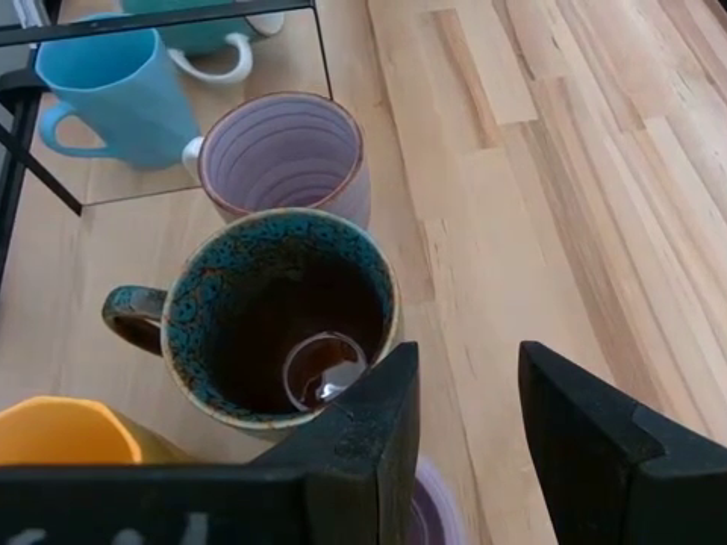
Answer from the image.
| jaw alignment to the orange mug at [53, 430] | 168 mm left / 76 mm down. |
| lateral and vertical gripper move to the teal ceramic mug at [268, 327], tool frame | 99 mm left / 66 mm down. |
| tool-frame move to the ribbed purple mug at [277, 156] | 100 mm left / 20 mm up / 203 mm forward. |
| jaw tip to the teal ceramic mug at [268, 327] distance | 191 mm. |
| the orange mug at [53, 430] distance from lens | 205 mm. |
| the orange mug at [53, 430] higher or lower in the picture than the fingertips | Lower. |
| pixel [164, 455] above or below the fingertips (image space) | Below. |
